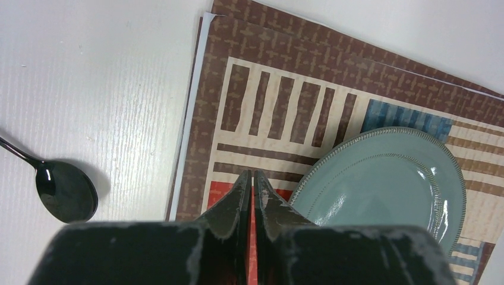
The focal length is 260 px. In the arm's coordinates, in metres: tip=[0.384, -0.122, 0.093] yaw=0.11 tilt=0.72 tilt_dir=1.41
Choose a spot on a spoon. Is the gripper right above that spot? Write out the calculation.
Spoon: at (65, 188)
Where the gripper would land: (231, 147)
Offset right in the image ≈ -0.129 m
Offset up in the image ≈ -0.023 m
Image right, in the arm's axes = (cos(yaw), sin(yaw)) = (cos(0.11), sin(0.11)) = (0.994, 0.110)
Image up, in the arm's axes = (-sin(yaw), cos(yaw)) = (-0.110, 0.994)
Move = offset right * image right + offset up * image up = -0.129 * (0.994, 0.110) + (-0.023) * (-0.110, 0.994) = (-0.126, -0.037) m
Target = tip + move = (0.384, -0.122) + (-0.126, -0.037) = (0.258, -0.159) m
Distance to move = sqrt((-0.126)^2 + (-0.037)^2) = 0.131 m
Lined up (within 0.02 m)? 0.131 >= 0.02, so no
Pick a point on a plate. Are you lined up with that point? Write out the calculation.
Plate: at (386, 180)
Where the gripper would land: (231, 147)
Offset right in the image ≈ 0.157 m
Offset up in the image ≈ -0.043 m
Image right, in the arm's axes = (cos(yaw), sin(yaw)) = (cos(0.11), sin(0.11)) = (0.994, 0.110)
Image up, in the arm's axes = (-sin(yaw), cos(yaw)) = (-0.110, 0.994)
Move = offset right * image right + offset up * image up = 0.157 * (0.994, 0.110) + (-0.043) * (-0.110, 0.994) = (0.161, -0.025) m
Target = tip + move = (0.384, -0.122) + (0.161, -0.025) = (0.545, -0.147) m
Distance to move = sqrt(0.161^2 + (-0.025)^2) = 0.163 m
Lined up (within 0.02 m)? 0.163 >= 0.02, so no
